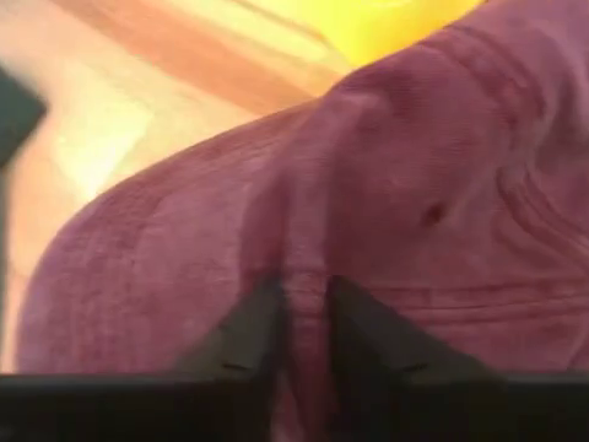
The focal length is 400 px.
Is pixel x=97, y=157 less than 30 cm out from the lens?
yes

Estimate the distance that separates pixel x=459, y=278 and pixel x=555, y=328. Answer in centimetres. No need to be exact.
3

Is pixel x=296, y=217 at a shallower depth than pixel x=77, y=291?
yes

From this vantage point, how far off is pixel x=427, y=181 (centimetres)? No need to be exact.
11

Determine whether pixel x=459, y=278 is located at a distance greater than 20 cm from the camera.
no

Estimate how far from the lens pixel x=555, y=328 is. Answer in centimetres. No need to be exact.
11

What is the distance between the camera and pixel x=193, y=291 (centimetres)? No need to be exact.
12

